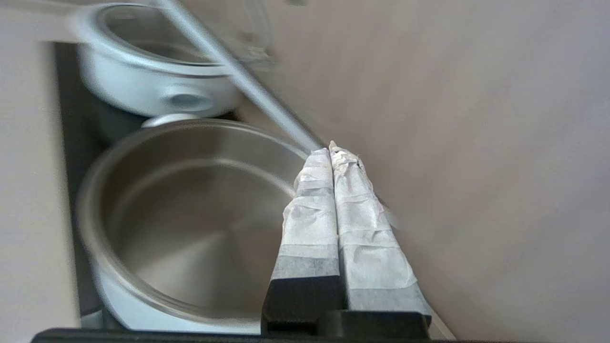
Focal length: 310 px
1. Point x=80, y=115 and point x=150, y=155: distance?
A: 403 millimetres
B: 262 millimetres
B
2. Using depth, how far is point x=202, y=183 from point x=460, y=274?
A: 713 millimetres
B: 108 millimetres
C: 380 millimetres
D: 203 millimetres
C
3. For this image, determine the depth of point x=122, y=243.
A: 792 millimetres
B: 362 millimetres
B
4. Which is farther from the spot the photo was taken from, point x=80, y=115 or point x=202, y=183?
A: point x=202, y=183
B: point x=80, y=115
B
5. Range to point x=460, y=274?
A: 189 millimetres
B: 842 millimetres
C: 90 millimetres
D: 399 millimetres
D
